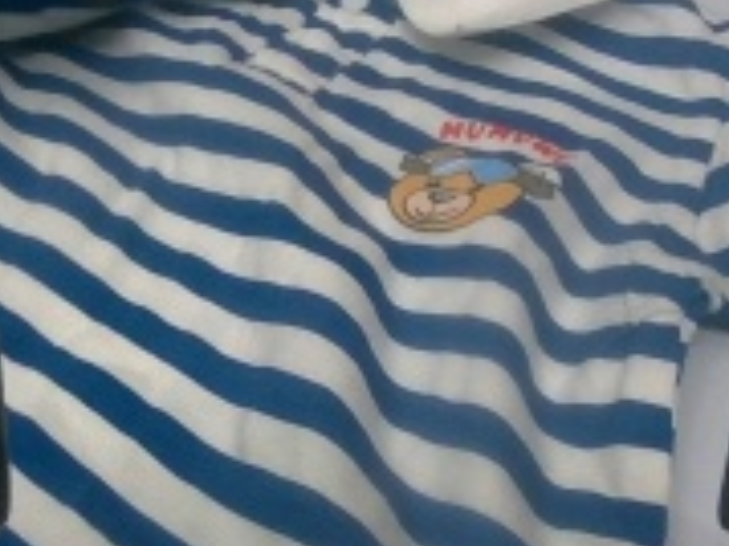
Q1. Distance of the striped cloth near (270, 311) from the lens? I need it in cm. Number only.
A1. 18.2

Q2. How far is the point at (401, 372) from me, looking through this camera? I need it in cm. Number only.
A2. 17.3

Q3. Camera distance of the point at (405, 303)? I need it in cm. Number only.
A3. 18.7

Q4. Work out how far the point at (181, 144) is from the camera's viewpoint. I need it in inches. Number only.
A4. 9.0

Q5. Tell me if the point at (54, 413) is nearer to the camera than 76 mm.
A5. No.

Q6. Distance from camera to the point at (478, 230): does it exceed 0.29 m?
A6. No.

